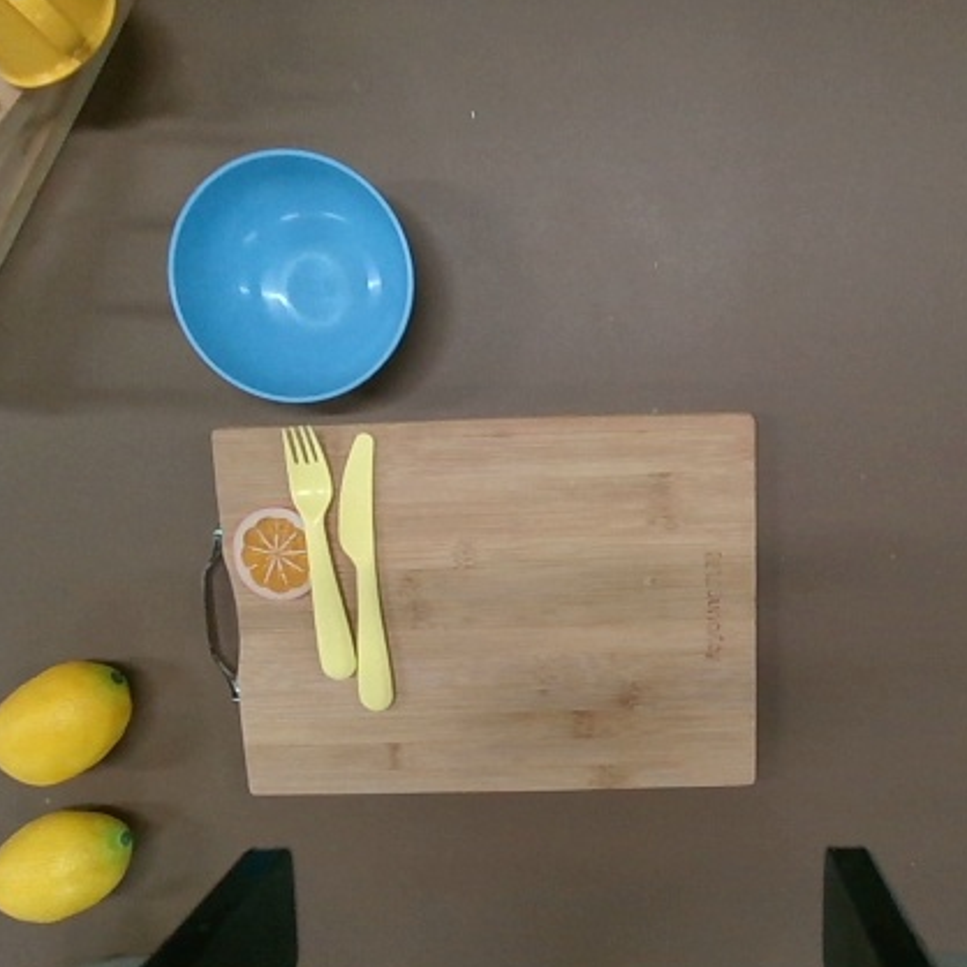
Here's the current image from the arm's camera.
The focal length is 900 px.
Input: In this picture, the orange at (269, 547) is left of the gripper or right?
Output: left
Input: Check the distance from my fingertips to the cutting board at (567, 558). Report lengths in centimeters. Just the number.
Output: 39.4
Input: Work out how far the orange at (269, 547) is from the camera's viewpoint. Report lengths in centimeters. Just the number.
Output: 55.3
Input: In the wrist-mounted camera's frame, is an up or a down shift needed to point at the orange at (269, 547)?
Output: up
